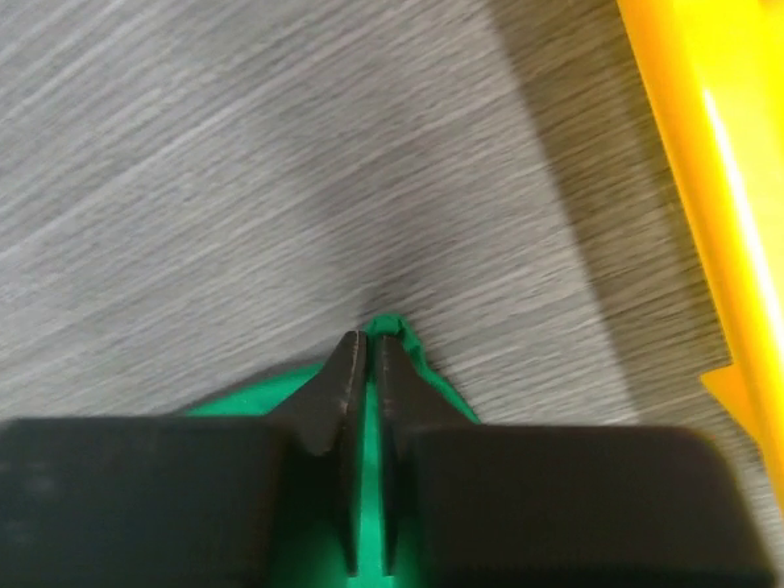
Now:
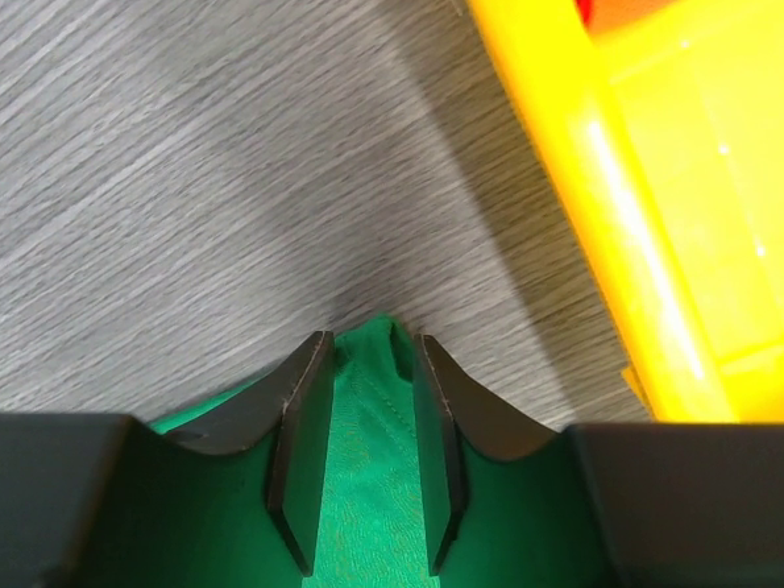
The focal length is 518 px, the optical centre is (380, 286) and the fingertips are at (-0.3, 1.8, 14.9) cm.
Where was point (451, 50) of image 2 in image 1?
[547, 23]
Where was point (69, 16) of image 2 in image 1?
out of view
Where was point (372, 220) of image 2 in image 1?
[443, 200]
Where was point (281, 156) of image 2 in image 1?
[354, 126]
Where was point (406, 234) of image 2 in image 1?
[478, 216]
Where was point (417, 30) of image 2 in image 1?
out of view
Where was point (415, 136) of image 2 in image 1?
[499, 113]
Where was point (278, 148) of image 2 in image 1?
[352, 117]
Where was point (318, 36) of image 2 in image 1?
[405, 0]
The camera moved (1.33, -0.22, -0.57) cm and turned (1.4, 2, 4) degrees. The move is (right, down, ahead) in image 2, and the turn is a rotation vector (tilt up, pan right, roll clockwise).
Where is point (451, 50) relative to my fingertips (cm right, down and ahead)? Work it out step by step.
Same point in image 1: (547, 23)
Lens distortion: small
Corrected for the turn = (547, 23) rotated by (-1.4, -2, -4) degrees = (508, 31)
Parallax in x = 508 - 451 = 57 px
Pixels from centre = 508 - 380 = 128 px
Depth = (focal length · move right - pixels from centre · move ahead) / parallax = (518 · 1.33 - 128 · (-0.57)) / 57 = (688.94 - (-72.96)) / 57 = 761.9 / 57 = 13.4 cm
Right of the camera = (x - centre x) · depth / focal length = (451 - 380) · 13.4 / 518 = 1.8 cm
Down from the camera = (y - centre y) · depth / focal length = (50 - 286) · 13.4 / 518 = -6.1 cm
Offset = (right, down, depth) - fingertips = (1.8, -6.1, 13.4) - (-0.3, 1.8, 14.9) = (2.1, -7.9, -1.5) cm
Is that point where the fingertips would close? no
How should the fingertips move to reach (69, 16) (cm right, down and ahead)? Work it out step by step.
Same point in image 1: out of view, so can't triangulate
Depth ≈ 14.1 cm
Right of the camera ≈ -8.6 cm
Down from the camera ≈ -7.5 cm
Offset = (right, down, depth) - fingertips = (-8.6, -7.5, 14.1) - (-0.3, 1.8, 14.9) = (-8.3, -9.3, -0.8) cm
Is that point where the fingertips would close? no
